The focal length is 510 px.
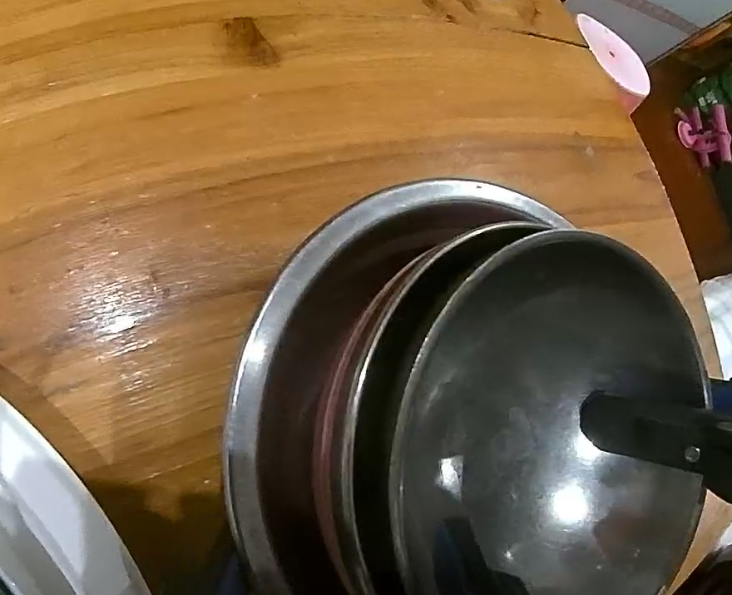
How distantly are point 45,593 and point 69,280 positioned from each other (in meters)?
0.094

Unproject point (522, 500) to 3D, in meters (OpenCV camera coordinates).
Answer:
(0.044, 0.054, 0.128)

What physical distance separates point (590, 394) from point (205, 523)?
123 millimetres

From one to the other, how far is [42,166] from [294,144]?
0.298 feet

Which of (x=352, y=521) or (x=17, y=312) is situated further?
(x=17, y=312)

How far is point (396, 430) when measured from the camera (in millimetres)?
90

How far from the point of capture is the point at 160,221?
0.517 ft

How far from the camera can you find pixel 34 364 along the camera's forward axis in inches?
5.12

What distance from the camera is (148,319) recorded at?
5.82 inches

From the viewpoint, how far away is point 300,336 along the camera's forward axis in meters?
0.108

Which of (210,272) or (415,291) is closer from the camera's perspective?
(415,291)

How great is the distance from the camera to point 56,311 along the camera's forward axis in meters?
0.137

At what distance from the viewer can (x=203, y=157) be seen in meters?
0.170

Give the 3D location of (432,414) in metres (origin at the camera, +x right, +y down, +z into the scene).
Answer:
(0.016, 0.027, 0.117)

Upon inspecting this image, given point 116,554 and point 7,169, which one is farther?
point 7,169

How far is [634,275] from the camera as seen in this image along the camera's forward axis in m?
0.126
